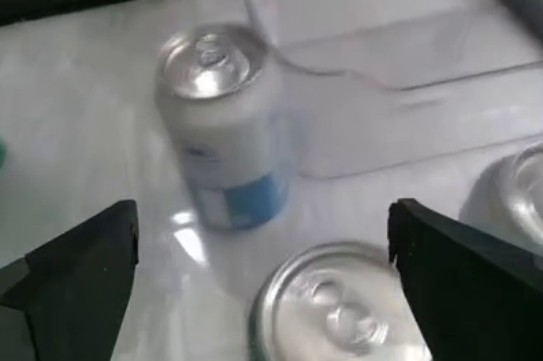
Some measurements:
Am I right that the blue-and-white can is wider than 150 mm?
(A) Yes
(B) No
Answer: B
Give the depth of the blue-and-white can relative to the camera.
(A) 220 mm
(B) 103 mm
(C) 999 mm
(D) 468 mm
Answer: A
